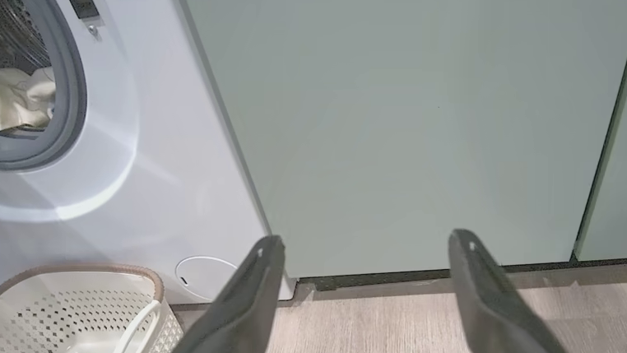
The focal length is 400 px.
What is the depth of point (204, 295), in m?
0.65
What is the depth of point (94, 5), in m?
0.38
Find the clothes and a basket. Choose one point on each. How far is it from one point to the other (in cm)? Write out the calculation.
Clothes: at (20, 99), depth: about 55.1 cm
Basket: at (81, 270), depth: about 59.0 cm
Gap across the image: about 25.8 cm
Depth gap = 59.0 - 55.1 = 3.9 cm
Distance = sqrt(gap across the image^2 + depth gap^2) = sqrt(25.8^2 + 3.9^2) = 26.1 cm
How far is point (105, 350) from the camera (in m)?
0.64
